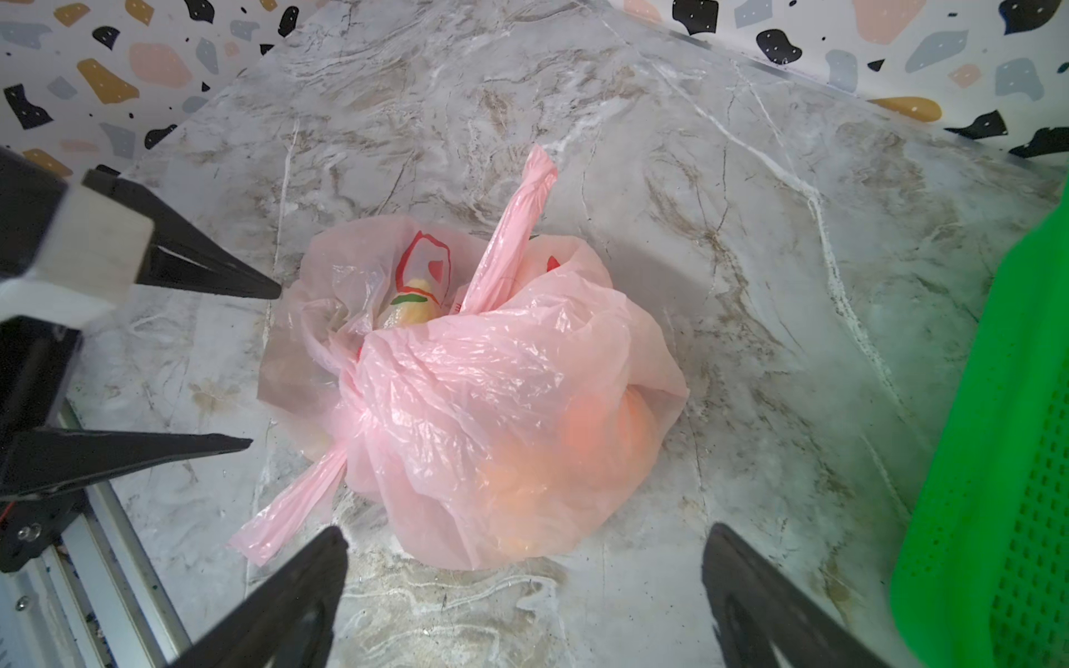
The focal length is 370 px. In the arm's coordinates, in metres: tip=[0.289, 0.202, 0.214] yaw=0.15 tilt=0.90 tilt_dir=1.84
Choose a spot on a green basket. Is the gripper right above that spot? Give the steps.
Green basket: at (966, 594)
Spot straight below the gripper: (562, 521)
Error right in the image ≈ 0.195 m
Error up in the image ≈ -0.028 m
Image right, in the arm's axes = (cos(yaw), sin(yaw)) = (cos(0.15), sin(0.15)) = (0.989, 0.149)
Image up, in the arm's axes = (-sin(yaw), cos(yaw)) = (-0.149, 0.989)
Move = error right * image right + error up * image up = 0.195 * (0.989, 0.149) + (-0.028) * (-0.149, 0.989) = (0.197, 0.001) m
New position = tip + move = (0.289, 0.202) + (0.197, 0.001) = (0.486, 0.203) m
Length of the move = sqrt(0.197^2 + 0.001^2) = 0.197 m
Lined up (within 0.02 m)? 0.197 >= 0.02, so no
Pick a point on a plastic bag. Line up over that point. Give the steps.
Plastic bag: at (532, 377)
Spot straight below the gripper: (562, 521)
Error right in the image ≈ -0.004 m
Error up in the image ≈ 0.058 m
Image right, in the arm's axes = (cos(yaw), sin(yaw)) = (cos(0.15), sin(0.15)) = (0.989, 0.149)
Image up, in the arm's axes = (-sin(yaw), cos(yaw)) = (-0.149, 0.989)
Move = error right * image right + error up * image up = -0.004 * (0.989, 0.149) + 0.058 * (-0.149, 0.989) = (-0.013, 0.057) m
New position = tip + move = (0.289, 0.202) + (-0.013, 0.057) = (0.276, 0.259) m
Length of the move = sqrt((-0.013)^2 + 0.057^2) = 0.058 m
Lined up before the move (within 0.02 m)? 0.058 >= 0.02, so no
